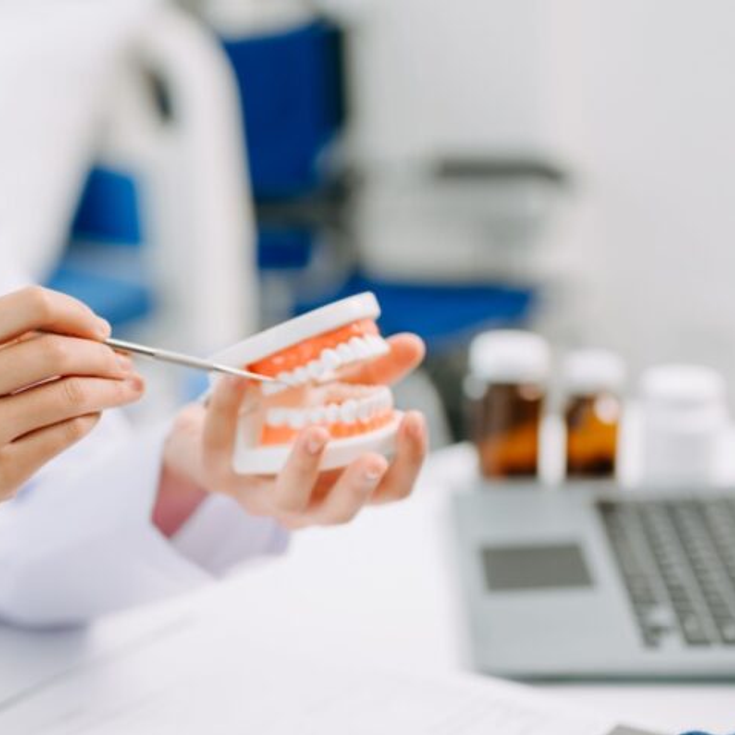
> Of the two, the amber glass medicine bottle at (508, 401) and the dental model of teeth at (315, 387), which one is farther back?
The amber glass medicine bottle is farther.
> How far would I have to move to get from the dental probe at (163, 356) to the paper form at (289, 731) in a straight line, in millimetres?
Approximately 187 millimetres.
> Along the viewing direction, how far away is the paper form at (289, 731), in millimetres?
Somewhere near 1088 millimetres.
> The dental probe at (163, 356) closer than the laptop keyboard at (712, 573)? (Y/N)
Y
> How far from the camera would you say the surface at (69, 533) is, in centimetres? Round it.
121 centimetres or so.
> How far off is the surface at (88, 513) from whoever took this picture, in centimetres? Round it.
Somewhere near 121 centimetres.
